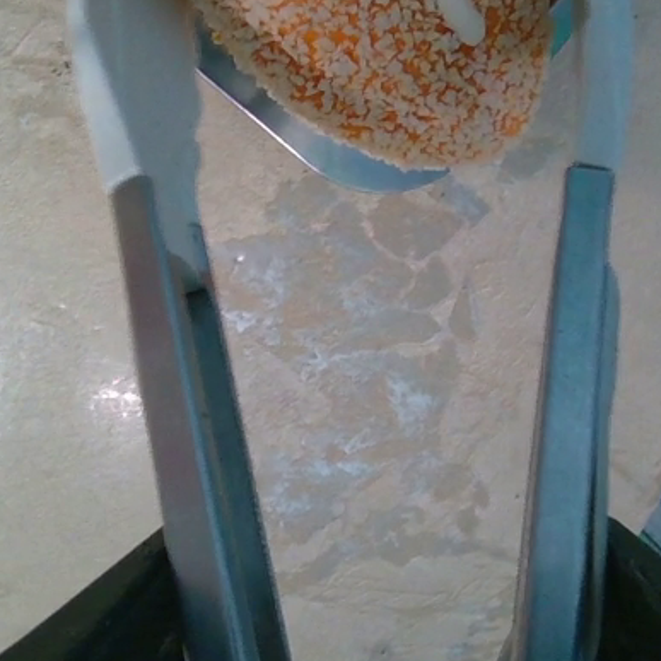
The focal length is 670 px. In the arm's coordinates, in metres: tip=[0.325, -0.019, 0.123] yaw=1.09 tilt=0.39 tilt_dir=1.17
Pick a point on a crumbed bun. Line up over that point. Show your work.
Crumbed bun: at (362, 21)
Where the gripper would land: (389, 552)
Gap right in the picture ~ 0.020 m (measured parallel to the ground, though from here the point appears left of the landing spot)
Gap up in the picture ~ 0.068 m
Picture right, in the arm's axes = (cos(yaw), sin(yaw)) = (cos(1.09), sin(1.09)) = (0.462, 0.887)
Picture up, in the arm's axes = (-sin(yaw), cos(yaw)) = (-0.887, 0.462)
Move = gap right * picture right + gap up * picture up = 0.020 * (0.462, 0.887) + 0.068 * (-0.887, 0.462) = (-0.051, 0.049) m
New position = tip + move = (0.325, -0.019) + (-0.051, 0.049) = (0.274, 0.030) m
Distance to move = sqrt((-0.051)**2 + 0.049**2) = 0.071 m
Lined up to begin with (within 0.02 m)? 0.071 >= 0.02, so no
